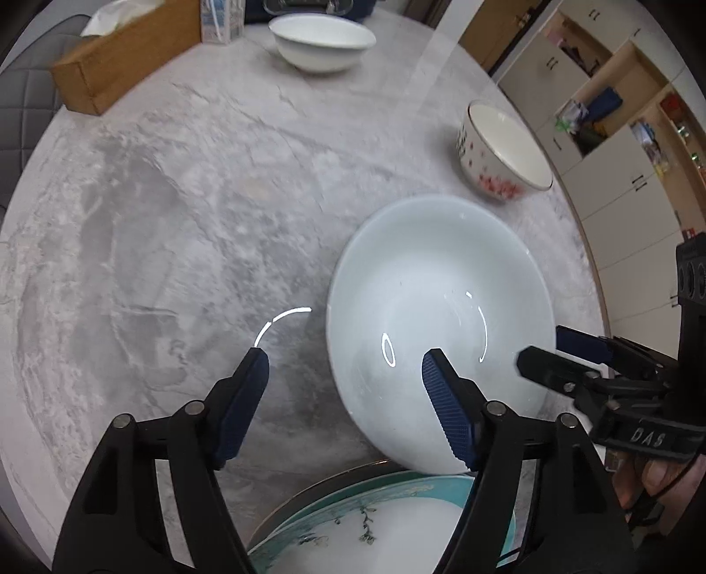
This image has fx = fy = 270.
At what distance from the camera does the wide pale-blue bowl at [441, 318] appear? (in inches) Just the number.

7.1

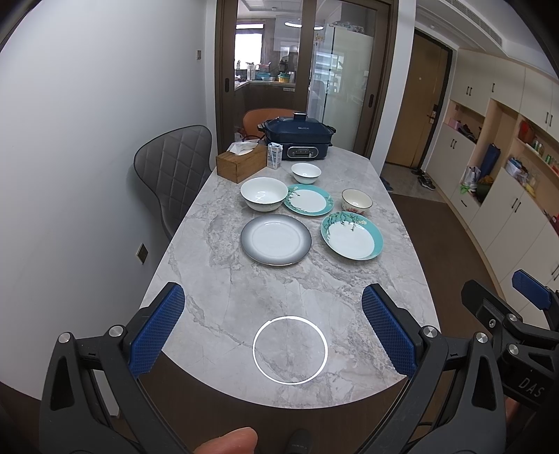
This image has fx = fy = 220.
At what distance from the camera does the large teal plate at [352, 235] appear? (in inches) Just the number.

24.3

